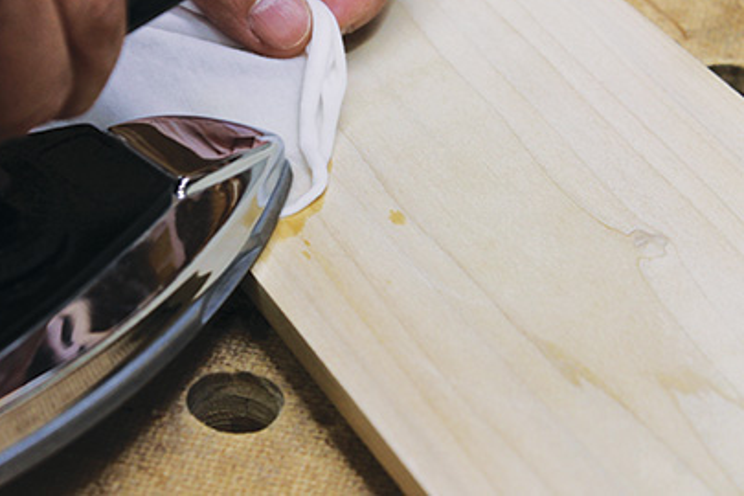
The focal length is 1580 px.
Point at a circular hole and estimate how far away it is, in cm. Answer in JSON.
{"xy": [236, 401], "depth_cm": 35.9}
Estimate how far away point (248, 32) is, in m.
0.380
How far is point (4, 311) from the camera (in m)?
0.321
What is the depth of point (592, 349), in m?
0.335
